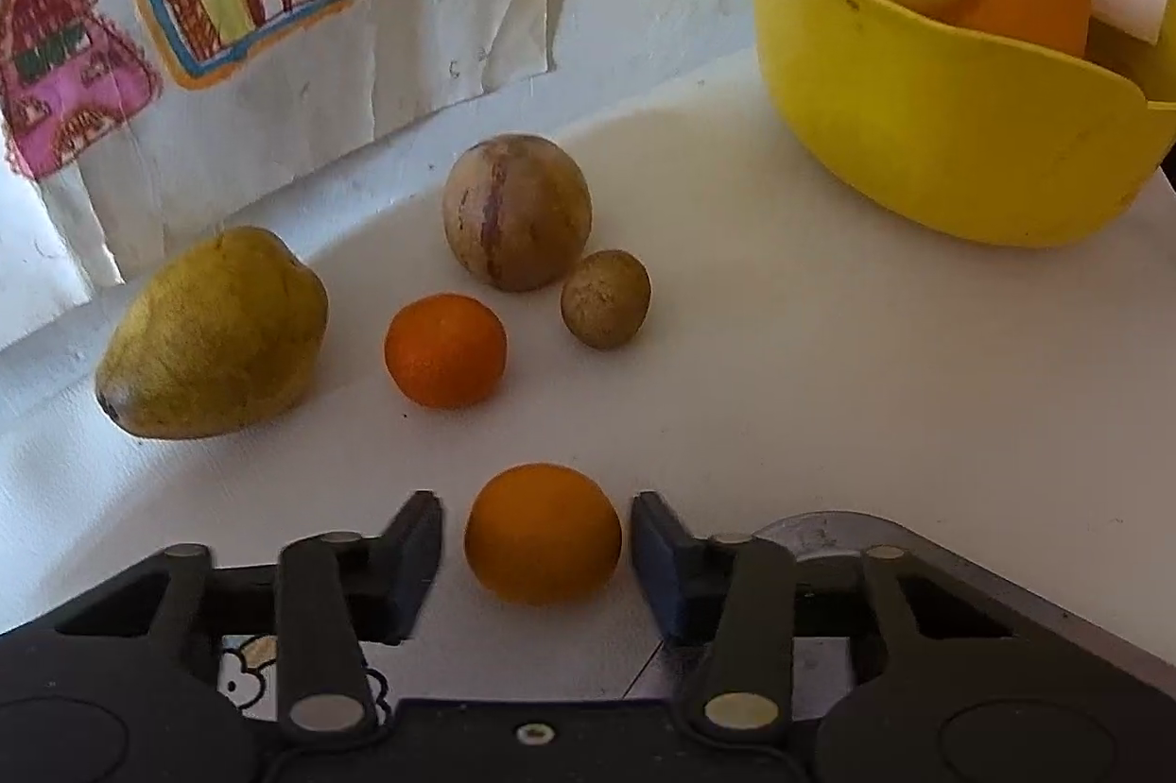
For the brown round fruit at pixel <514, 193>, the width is 5 centimeters.
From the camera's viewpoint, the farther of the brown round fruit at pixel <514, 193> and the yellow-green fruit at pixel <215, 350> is the brown round fruit.
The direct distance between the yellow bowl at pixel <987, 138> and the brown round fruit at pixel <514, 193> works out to 14 centimeters.
